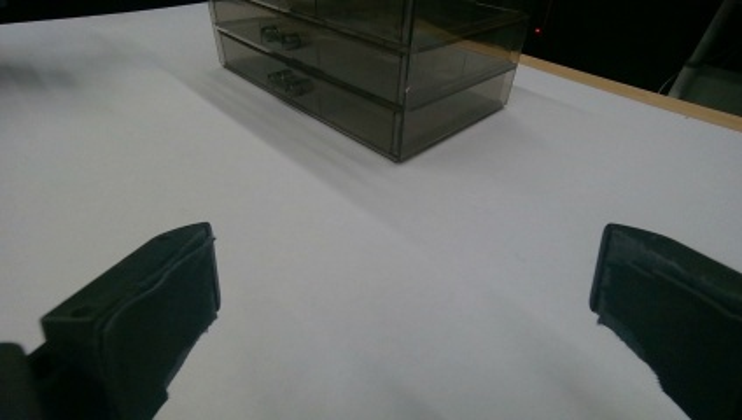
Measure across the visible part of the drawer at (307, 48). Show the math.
True size ≈ 2.9 cm
Opposite edges: (302, 64), (315, 25)
Size in the image = √((315 − 302)² + (64 − 25)²) = 41 px
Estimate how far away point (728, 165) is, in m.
0.26
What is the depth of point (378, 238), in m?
0.19
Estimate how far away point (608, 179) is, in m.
0.24
